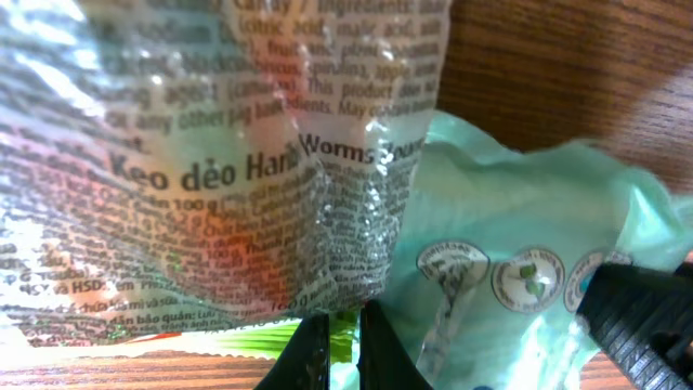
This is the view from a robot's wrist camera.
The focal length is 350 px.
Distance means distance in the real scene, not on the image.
distance between the spot at (506, 169) and the spot at (511, 18)	0.031 m
the spot at (506, 169) depth from viewpoint	0.079 m
the spot at (406, 216) camera distance	0.074 m
depth at the spot at (31, 221)	0.052 m
camera depth of the spot at (520, 179)	0.078 m
farther object (the spot at (511, 18) | the spot at (24, 94))	the spot at (511, 18)
the spot at (453, 128) camera range	0.075 m
